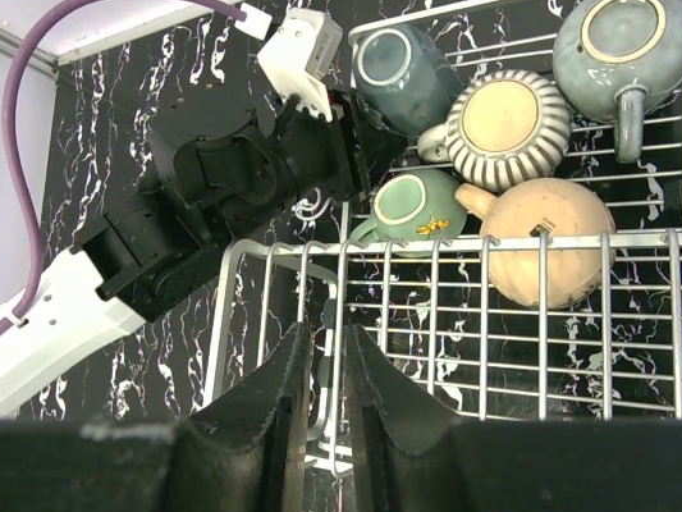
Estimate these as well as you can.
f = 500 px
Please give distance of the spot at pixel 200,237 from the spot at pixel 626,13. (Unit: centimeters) 34.5 centimeters
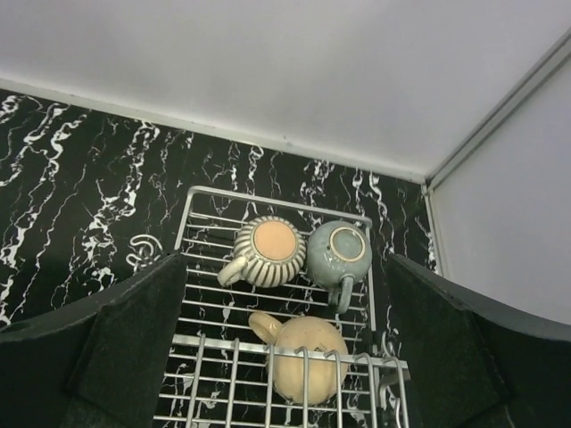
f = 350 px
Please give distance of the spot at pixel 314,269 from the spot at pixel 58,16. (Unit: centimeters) 56.6 centimeters
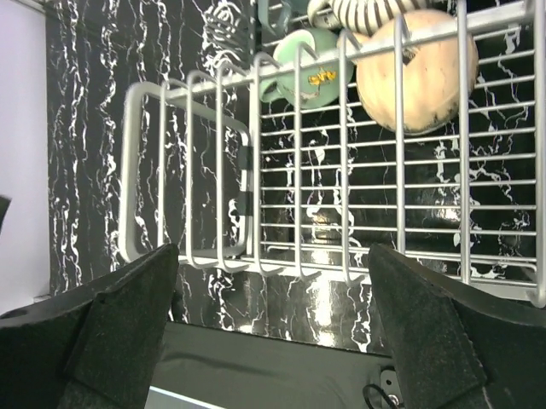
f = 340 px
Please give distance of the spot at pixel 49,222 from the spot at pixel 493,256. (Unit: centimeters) 87.1 centimeters
